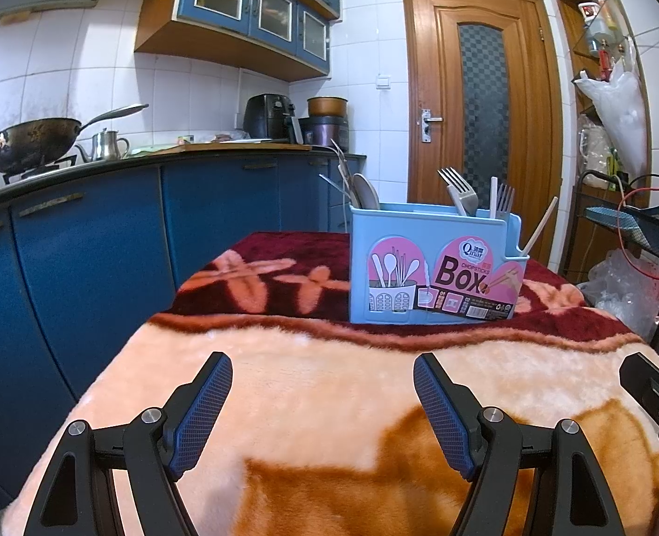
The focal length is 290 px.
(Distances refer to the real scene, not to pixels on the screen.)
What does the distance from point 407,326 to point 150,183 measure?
62.7cm

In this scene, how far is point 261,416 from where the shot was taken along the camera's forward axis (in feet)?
0.519

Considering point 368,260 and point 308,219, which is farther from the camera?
point 308,219

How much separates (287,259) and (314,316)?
0.164 m

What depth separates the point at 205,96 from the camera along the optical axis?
3.640 ft

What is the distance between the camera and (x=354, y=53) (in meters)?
1.374

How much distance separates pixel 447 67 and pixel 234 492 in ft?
5.487

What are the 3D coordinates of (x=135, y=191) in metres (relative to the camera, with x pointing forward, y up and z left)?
(0.527, 0.177, 0.435)

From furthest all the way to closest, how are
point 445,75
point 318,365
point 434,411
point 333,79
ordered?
point 333,79, point 445,75, point 318,365, point 434,411

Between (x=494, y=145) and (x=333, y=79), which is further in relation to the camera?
(x=333, y=79)

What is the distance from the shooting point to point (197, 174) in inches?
26.57

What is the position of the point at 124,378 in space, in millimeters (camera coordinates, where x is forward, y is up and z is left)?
(173, -85, 161)

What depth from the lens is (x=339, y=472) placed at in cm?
12.3

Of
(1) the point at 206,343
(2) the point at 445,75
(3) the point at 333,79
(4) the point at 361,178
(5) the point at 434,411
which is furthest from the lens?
(3) the point at 333,79

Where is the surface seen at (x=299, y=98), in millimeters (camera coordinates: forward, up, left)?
(1630, 1098, 187)

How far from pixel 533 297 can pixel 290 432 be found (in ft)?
1.146

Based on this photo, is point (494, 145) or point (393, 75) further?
point (393, 75)

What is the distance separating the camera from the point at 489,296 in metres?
0.255

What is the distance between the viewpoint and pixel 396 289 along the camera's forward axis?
0.833 feet

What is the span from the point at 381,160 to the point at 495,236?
1.449 meters

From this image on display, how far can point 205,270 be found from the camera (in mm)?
371

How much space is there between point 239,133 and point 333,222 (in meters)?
0.673

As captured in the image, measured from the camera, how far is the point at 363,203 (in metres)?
0.265
